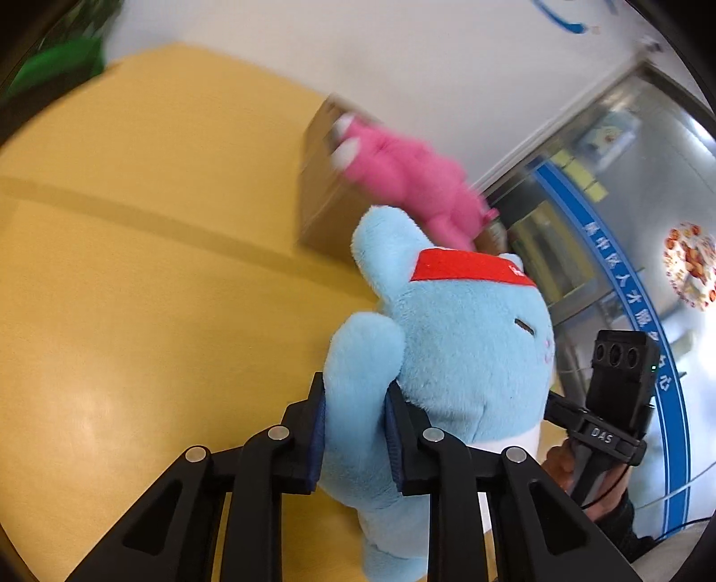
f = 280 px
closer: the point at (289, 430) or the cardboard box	the point at (289, 430)
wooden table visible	yes
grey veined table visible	no
